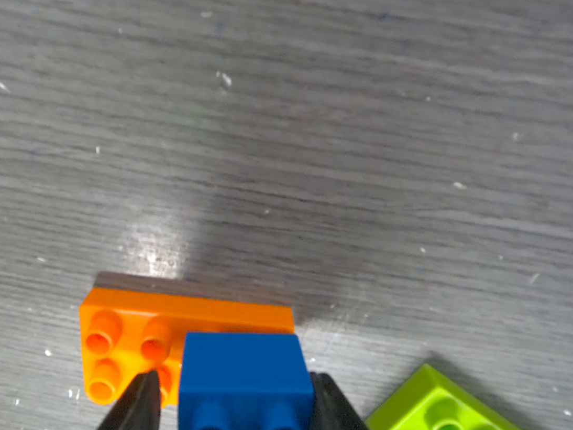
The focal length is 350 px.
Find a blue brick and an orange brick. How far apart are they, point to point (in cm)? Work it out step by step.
Blue brick: at (244, 410), depth ≈ 8.4 cm
Orange brick: at (133, 326), depth ≈ 10.4 cm
Difference across the image ≈ 3.5 cm
Depth difference = 10.4 − 8.4 = 2.0 cm
Distance = √(difference across the image² + depth difference²) = √(3.5² + 2.0²) = 4.0 cm
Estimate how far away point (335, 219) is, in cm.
9.9
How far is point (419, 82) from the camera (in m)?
0.09
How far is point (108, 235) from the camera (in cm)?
10.5
